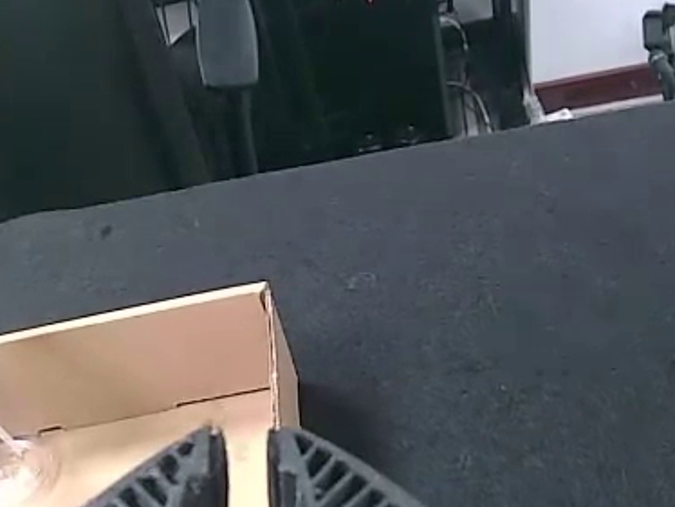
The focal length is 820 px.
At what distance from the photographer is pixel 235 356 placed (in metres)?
0.301

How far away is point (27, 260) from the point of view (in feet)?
1.352

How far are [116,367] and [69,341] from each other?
0.065 feet

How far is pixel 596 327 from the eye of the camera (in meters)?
0.302

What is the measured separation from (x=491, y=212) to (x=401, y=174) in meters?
0.055

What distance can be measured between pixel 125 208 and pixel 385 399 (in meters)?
0.202

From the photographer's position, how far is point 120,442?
0.302m

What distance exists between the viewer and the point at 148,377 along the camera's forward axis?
30.4cm

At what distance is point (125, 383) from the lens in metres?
0.305

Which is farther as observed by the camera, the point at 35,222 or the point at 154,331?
the point at 35,222

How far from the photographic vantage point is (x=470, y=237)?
354 millimetres

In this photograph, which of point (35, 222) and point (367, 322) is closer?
point (367, 322)

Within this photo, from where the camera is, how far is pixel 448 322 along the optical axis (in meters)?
0.319

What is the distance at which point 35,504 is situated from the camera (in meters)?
0.293

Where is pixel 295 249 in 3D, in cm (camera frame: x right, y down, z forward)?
(-1.9, -0.2, 37.3)

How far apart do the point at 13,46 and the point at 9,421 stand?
31.4 centimetres

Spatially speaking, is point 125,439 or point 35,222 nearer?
point 125,439

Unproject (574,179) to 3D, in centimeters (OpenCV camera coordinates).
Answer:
(10.2, -3.1, 36.6)

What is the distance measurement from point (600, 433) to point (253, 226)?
0.629ft

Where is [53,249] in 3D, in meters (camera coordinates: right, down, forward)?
(-0.146, -0.002, 0.415)

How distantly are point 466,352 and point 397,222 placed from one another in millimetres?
86
